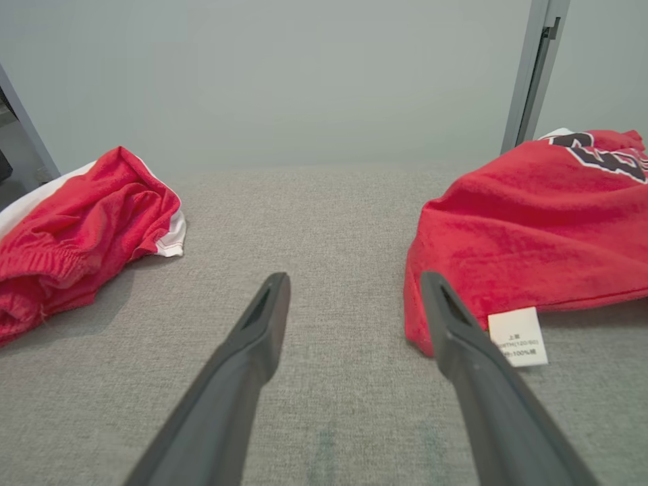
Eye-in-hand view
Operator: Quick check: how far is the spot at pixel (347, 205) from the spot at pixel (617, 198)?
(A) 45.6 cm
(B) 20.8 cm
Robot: (B)
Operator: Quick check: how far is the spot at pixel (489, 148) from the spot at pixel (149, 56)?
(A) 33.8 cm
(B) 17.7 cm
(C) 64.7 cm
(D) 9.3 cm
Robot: (C)
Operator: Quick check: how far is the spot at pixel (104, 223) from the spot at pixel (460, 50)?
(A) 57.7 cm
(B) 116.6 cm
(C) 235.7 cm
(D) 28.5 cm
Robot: (A)
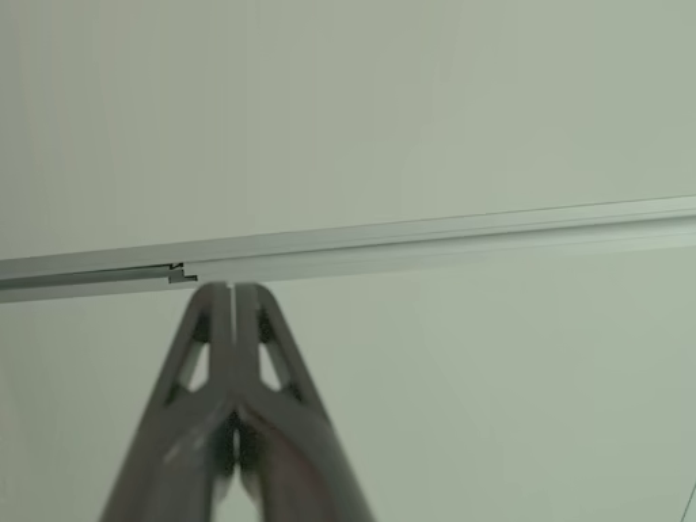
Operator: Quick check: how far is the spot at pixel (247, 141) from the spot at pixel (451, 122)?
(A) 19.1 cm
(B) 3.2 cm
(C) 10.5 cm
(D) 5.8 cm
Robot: (A)
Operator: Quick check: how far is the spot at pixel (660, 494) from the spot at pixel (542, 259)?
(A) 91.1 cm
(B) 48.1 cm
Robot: (B)
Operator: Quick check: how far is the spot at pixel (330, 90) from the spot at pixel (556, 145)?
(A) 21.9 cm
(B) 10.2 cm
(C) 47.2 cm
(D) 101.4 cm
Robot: (A)
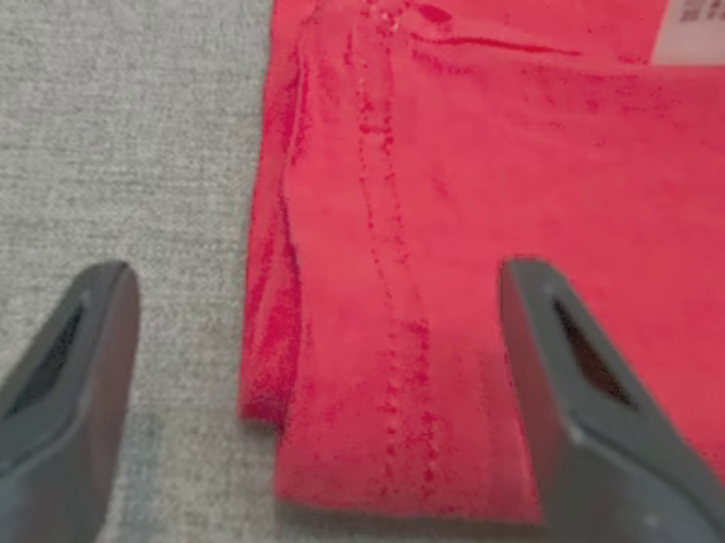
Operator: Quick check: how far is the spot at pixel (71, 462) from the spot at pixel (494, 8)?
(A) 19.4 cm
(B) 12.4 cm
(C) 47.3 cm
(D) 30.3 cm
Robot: (B)
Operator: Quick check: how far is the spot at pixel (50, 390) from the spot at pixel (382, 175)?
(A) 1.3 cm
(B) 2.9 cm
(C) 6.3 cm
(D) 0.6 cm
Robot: (C)
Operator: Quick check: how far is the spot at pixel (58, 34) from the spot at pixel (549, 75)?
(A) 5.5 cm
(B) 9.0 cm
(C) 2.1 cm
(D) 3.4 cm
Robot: (B)
